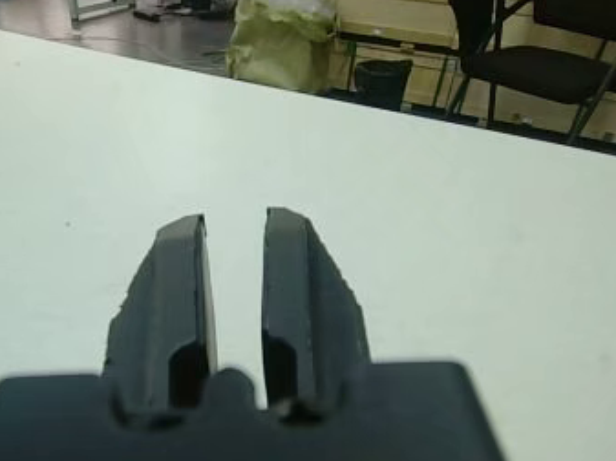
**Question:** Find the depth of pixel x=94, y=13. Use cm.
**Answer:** 374.9

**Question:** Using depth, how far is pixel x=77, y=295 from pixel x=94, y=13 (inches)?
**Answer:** 158.8

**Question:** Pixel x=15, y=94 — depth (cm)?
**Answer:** 58.9

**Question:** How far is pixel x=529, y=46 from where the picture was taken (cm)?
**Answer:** 234.8

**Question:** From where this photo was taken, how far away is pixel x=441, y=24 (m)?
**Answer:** 2.477

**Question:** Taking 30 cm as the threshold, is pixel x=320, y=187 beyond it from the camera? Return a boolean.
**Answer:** true

